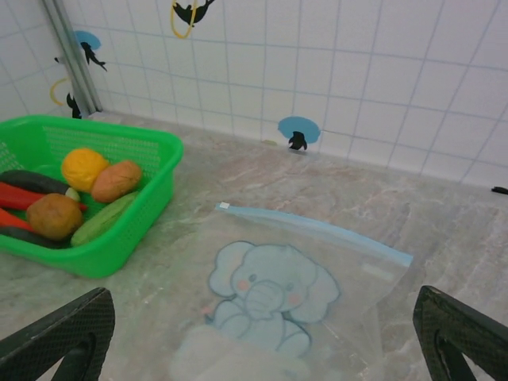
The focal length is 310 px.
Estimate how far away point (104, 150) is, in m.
0.554
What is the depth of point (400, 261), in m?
0.367
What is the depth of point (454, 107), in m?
0.502
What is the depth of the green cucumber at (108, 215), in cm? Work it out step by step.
Actual size ≈ 12.0 cm
Edge pixels: (72, 245), (138, 192)
Apparent size = sqrt((138 - 72)^2 + (245 - 192)^2) = 85 px
Depth = focal length * actual size / apparent size = 310 * 12.0 / 85 = 43.8 cm
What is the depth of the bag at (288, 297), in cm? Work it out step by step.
Actual size ≈ 26.7 cm
Edge pixels: (164, 289), (375, 303)
Apparent size = sqrt((375 - 164)^2 + (303 - 289)^2) = 211 px
Depth = focal length * actual size / apparent size = 310 * 26.7 / 211 = 39.2 cm
